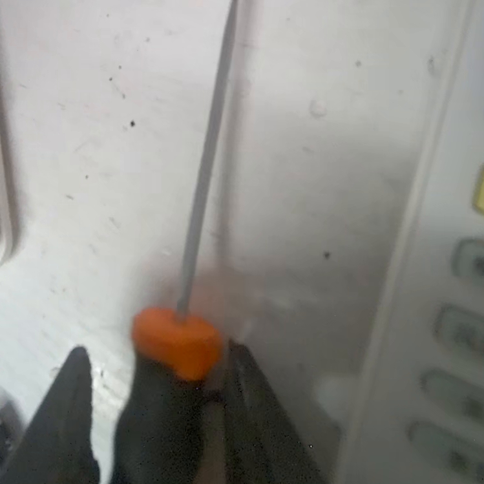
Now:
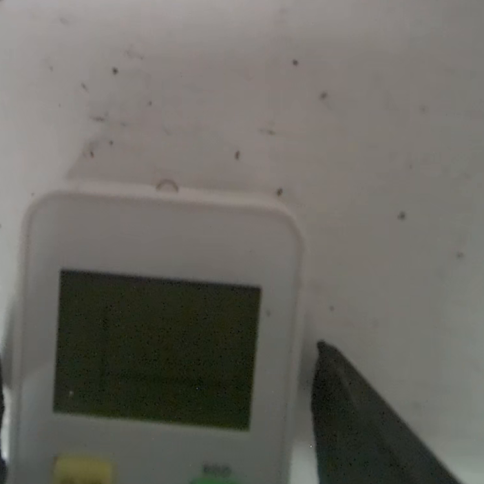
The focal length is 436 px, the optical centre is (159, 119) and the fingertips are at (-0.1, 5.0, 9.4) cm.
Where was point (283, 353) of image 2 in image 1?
out of view
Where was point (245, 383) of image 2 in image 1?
out of view
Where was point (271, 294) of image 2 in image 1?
out of view
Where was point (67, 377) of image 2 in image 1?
out of view
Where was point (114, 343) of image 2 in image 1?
out of view
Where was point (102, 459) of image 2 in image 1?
out of view
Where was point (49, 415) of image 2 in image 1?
out of view
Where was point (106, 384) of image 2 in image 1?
out of view
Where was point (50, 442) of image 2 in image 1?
[481, 148]
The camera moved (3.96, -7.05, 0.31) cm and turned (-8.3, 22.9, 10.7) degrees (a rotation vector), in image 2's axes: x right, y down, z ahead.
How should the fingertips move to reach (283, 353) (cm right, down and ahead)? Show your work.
Match in image 1: out of view, so can't triangulate
Depth by eye ≈ 8.3 cm
Right of the camera ≈ 2.4 cm
Down from the camera ≈ 4.2 cm
Offset = (right, down, depth) - fingertips = (2.4, 4.2, 8.3) - (-0.1, 5.0, 9.4) = (2.5, -0.8, -1.1) cm
Would closing now pinch that exact spot? maybe
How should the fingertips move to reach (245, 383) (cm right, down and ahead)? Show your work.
Match in image 1: out of view, so can't triangulate
Depth by eye ≈ 8.4 cm
Right of the camera ≈ 1.6 cm
Down from the camera ≈ 4.8 cm
Offset = (right, down, depth) - fingertips = (1.6, 4.8, 8.4) - (-0.1, 5.0, 9.4) = (1.7, -0.2, -1.0) cm
Would closing now pinch that exact spot? yes
